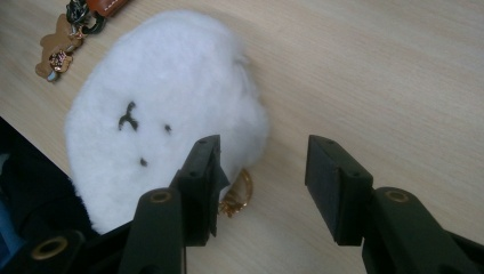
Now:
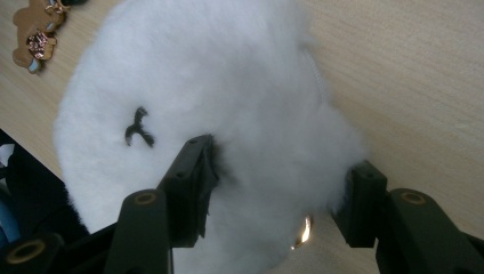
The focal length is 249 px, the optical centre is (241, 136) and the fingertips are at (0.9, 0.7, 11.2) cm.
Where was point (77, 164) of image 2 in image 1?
[80, 145]
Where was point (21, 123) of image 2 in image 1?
[31, 122]
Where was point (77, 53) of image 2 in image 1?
[87, 67]
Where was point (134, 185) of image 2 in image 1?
[120, 159]
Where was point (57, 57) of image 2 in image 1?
[71, 70]
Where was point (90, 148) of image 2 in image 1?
[92, 132]
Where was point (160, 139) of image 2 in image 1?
[142, 124]
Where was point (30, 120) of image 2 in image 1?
[40, 119]
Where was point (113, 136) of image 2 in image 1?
[110, 123]
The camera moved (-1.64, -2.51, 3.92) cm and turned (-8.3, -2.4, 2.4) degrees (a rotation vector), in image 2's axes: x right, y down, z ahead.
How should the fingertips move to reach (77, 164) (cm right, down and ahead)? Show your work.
Match in image 1: (80, 145)
Lens distortion: small
Corrected for the turn = (80, 145) rotated by (8.3, 2.4, -2.4) degrees = (94, 115)
Disparity in y = 115 - 164 = -49 px
Pixels from centre = 115 - 136 = -21 px
Depth = (focal length * move down - pixels from centre * move ahead) / disparity = (249 * (-2.51) - (-21) * 3.92) / (-49) = (-624.99 - (-82.32)) / (-49) = -542.67 / (-49) = 11.1 cm
Right of the camera = (x - centre x) * depth / focal length = (77 - 241) * 11.1 / 249 = -7.3 cm
Down from the camera = (y - centre y) * depth / focal length = (164 - 136) * 11.1 / 249 = 1.2 cm
Offset = (right, down, depth) - fingertips = (-7.3, 1.2, 11.1) - (0.9, 0.7, 11.2) = (-8.2, 0.5, -0.1) cm
Between the fingers? no
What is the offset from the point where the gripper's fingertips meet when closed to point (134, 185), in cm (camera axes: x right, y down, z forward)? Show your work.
Match in image 1: (120, 159)
Lens distortion: small
Corrected for the turn = (120, 159) rotated by (8.3, 2.4, -2.4) degrees = (133, 127)
Disparity in y = 127 - 185 = -58 px
Pixels from centre = 127 - 136 = -9 px
Depth = (focal length * move down - pixels from centre * move ahead) / disparity = (249 * (-2.51) - (-9) * 3.92) / (-58) = (-624.99 - (-35.28)) / (-58) = -589.71 / (-58) = 10.2 cm
Right of the camera = (x - centre x) * depth / focal length = (134 - 241) * 10.2 / 249 = -4.4 cm
Down from the camera = (y - centre y) * depth / focal length = (185 - 136) * 10.2 / 249 = 2.0 cm
Offset = (right, down, depth) - fingertips = (-4.4, 2.0, 10.2) - (0.9, 0.7, 11.2) = (-5.3, 1.3, -1.0) cm
Between the fingers? no
